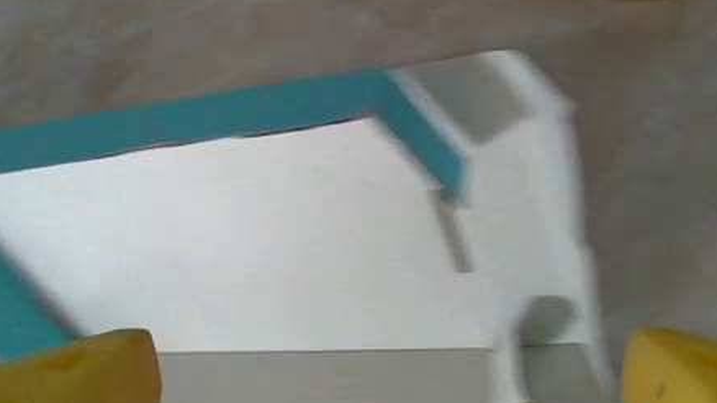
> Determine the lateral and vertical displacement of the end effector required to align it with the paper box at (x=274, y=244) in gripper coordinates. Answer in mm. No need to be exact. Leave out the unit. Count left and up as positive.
39, -61
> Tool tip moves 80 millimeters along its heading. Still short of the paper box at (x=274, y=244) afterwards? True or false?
true
